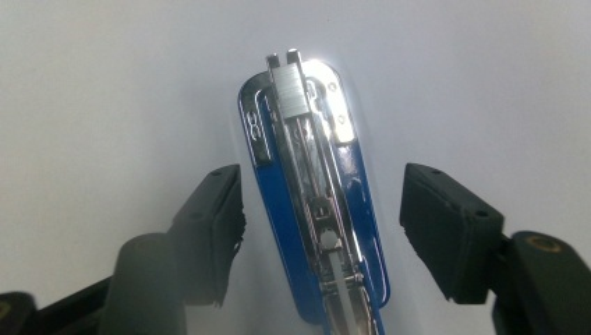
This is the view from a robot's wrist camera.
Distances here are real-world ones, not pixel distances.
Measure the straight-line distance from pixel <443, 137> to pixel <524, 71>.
Around 5.8 centimeters.
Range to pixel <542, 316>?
The depth is 4.8 centimeters.
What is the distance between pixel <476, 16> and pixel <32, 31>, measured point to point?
They're about 25.9 centimeters apart.
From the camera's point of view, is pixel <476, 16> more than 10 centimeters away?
yes
